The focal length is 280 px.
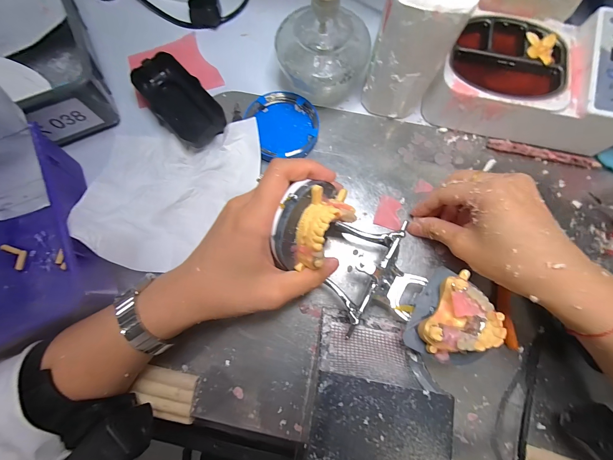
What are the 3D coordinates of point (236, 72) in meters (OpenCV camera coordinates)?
(-0.082, -0.185, 0.323)

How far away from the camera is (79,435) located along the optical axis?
0.632 feet

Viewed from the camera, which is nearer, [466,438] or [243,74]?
[466,438]

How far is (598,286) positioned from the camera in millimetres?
171

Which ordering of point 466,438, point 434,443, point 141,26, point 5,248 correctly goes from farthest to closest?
point 141,26
point 5,248
point 466,438
point 434,443

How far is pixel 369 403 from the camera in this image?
165 millimetres

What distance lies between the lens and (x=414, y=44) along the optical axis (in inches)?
8.64

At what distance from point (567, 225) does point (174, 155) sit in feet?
1.35

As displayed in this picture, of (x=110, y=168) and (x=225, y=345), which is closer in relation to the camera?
(x=225, y=345)

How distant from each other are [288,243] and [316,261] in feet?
0.08

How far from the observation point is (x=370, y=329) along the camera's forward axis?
0.25m

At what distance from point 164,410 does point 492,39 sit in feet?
1.53

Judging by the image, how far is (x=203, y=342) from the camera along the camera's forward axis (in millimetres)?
250

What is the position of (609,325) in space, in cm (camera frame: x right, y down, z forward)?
(18.1, 5.7, 16.5)

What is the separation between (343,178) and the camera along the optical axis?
11.40 inches

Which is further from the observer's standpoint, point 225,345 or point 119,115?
point 119,115

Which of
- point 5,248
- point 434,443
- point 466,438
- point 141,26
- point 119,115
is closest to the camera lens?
point 434,443

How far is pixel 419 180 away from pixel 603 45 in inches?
7.76

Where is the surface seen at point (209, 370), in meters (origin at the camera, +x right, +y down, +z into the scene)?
(-0.087, 0.126, 0.247)

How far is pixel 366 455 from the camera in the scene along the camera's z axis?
0.16 meters

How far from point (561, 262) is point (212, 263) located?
8.98 inches

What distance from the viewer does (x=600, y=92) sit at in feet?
0.81

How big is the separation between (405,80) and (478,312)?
20.7cm
